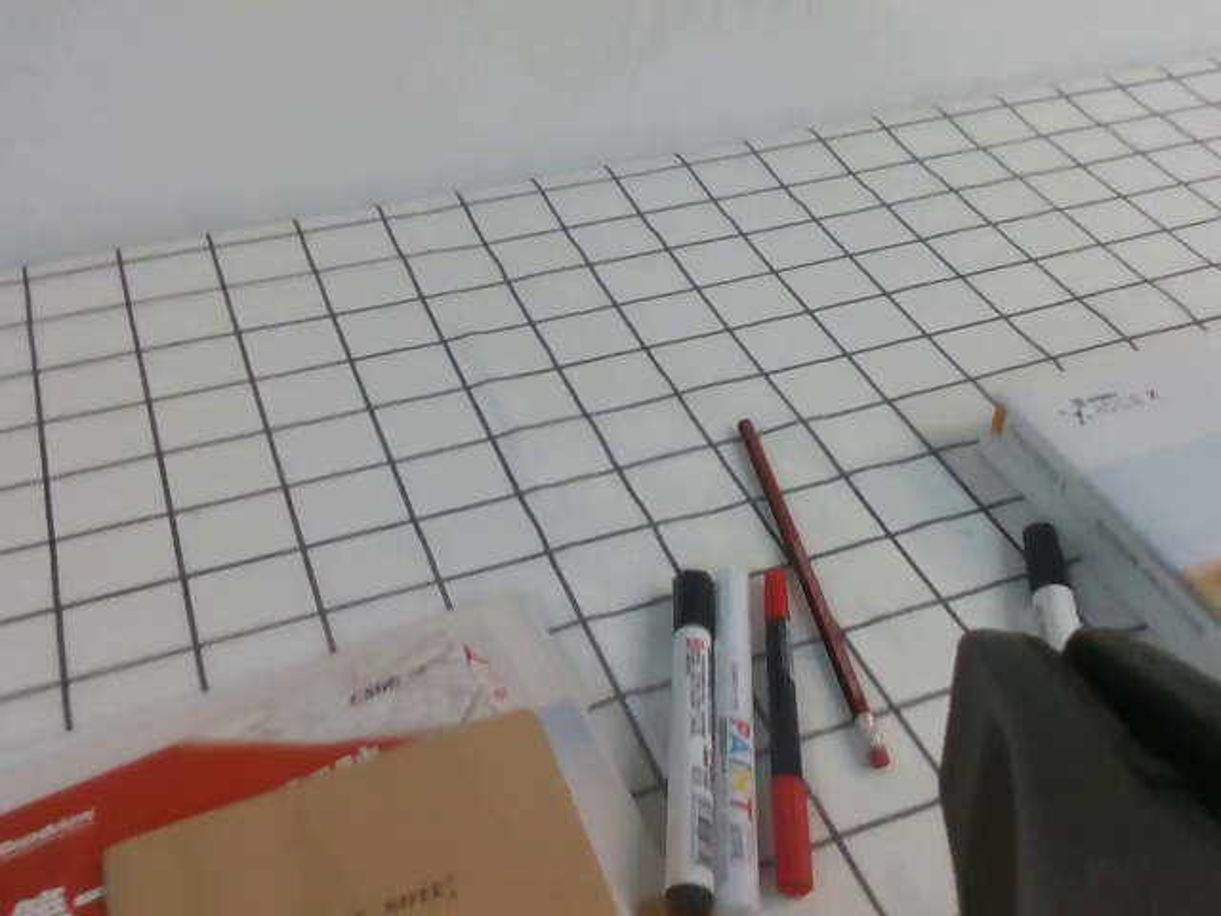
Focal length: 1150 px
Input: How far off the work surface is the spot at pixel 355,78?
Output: 78 mm
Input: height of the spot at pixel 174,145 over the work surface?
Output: 56 mm
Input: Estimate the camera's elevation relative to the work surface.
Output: 366 mm
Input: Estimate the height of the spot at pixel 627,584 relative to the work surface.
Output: 0 mm
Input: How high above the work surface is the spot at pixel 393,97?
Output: 64 mm
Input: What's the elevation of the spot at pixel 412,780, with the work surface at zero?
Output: 36 mm
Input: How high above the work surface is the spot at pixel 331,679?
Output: 22 mm
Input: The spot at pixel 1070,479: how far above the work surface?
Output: 29 mm
